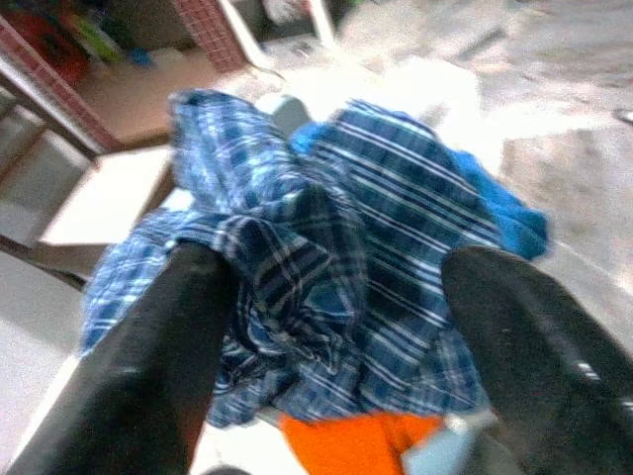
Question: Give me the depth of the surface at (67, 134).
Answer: 1.04 m

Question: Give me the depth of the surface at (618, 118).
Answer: 1.06 m

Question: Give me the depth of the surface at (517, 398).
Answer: 0.07 m

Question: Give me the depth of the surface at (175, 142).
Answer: 0.18 m

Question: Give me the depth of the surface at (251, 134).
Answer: 0.16 m

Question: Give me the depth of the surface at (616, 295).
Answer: 0.84 m

